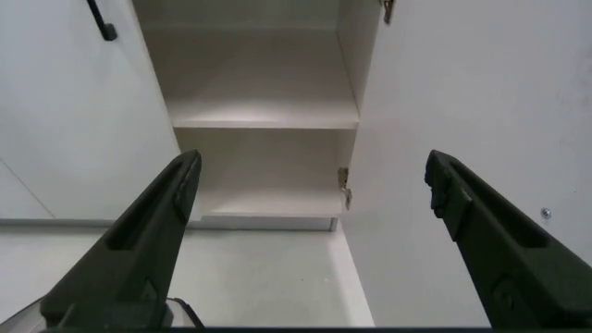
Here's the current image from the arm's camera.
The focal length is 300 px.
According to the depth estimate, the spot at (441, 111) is 32.5 cm from the camera.
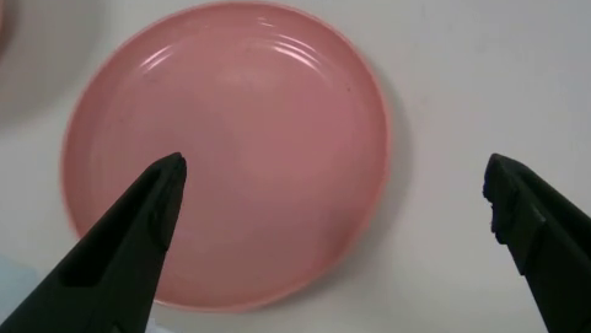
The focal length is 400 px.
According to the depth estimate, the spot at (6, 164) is 23.8 cm from the camera.
